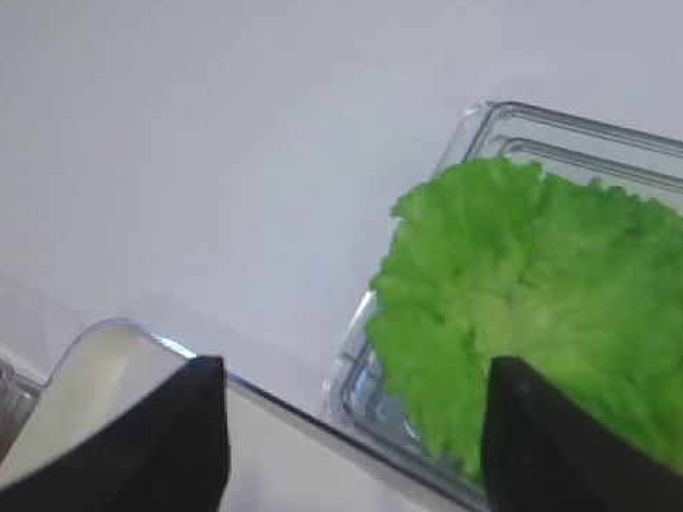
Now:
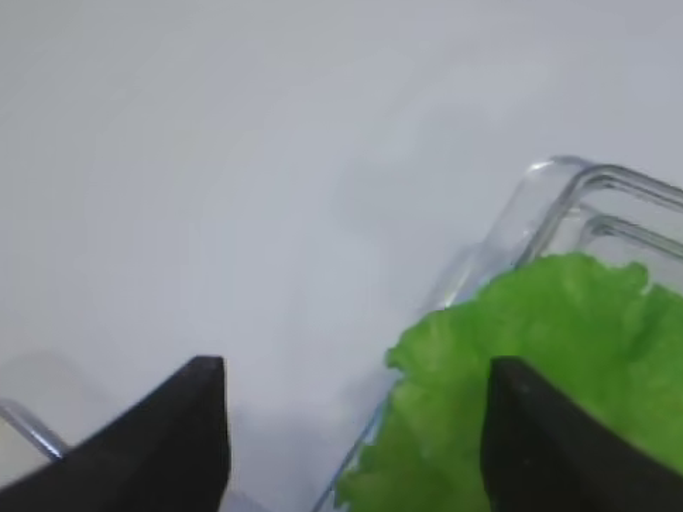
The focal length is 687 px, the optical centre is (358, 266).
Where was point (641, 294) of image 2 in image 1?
[538, 179]
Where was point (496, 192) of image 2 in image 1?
[456, 146]
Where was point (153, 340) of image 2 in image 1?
[228, 276]
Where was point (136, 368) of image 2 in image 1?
[219, 296]
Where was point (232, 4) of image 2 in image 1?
[256, 40]
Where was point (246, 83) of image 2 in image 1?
[273, 95]
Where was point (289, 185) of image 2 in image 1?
[313, 160]
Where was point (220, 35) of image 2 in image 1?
[250, 63]
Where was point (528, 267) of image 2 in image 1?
[467, 163]
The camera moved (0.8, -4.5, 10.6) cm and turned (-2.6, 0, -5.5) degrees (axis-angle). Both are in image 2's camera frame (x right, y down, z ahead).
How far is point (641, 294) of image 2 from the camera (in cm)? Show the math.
Match in image 1: (538, 179)
Lens distortion: small
Without the rotation = (538, 179) rotated by (2.6, 0, 5.5) degrees = (548, 165)
Shift in y = 165 - 294 = -129 px
Pixels from centre = 165 - 266 = -101 px
Depth = (focal length · move down - pixels from centre · move ahead) / shift = (687 · (-4.5) - (-101) · 10.6) / (-129) = (-3091.5 - (-1070.6)) / (-129) = -2020.9 / (-129) = 15.7 cm
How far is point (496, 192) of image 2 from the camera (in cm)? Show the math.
Match in image 1: (456, 146)
Lens distortion: small
Without the rotation = (456, 146) rotated by (2.6, 0, 5.5) degrees = (470, 124)
Shift in y = 124 - 192 = -68 px
Pixels from centre = 124 - 266 = -142 px
Depth = (focal length · move down - pixels from centre · move ahead) / shift = (687 · (-4.5) - (-142) · 10.6) / (-68) = (-3091.5 - (-1505.2)) / (-68) = -1586.3 / (-68) = 23.3 cm
